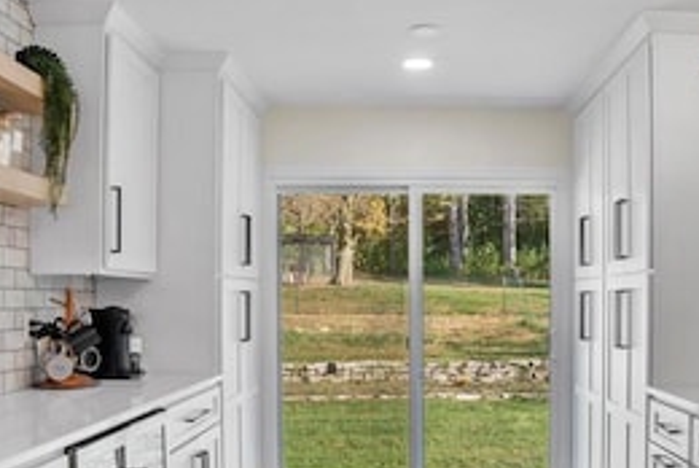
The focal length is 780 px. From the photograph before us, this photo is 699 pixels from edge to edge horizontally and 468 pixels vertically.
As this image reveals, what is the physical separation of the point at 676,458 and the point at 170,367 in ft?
7.70

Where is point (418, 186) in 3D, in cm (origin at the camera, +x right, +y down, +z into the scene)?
(44, -28, 484)

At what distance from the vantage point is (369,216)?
193 inches

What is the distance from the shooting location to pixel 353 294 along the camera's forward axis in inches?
193

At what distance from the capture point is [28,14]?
339cm

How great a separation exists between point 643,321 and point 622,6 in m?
1.30

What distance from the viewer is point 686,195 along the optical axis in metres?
3.16

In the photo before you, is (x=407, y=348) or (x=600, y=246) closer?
(x=600, y=246)

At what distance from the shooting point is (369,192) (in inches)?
193

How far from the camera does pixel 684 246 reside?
10.3 ft

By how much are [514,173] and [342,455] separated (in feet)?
6.70

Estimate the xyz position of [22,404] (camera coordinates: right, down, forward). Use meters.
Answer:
(-1.10, 0.59, 2.77)

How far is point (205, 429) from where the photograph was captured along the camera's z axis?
3.47 metres

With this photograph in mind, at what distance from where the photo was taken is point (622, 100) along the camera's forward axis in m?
3.61

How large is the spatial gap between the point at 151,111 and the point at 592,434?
9.24ft

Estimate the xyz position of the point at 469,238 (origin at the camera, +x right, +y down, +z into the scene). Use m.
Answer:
(0.76, 0.04, 4.83)

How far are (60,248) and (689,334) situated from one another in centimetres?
260

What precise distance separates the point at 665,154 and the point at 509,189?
1682 mm

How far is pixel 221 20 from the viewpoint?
11.6 feet
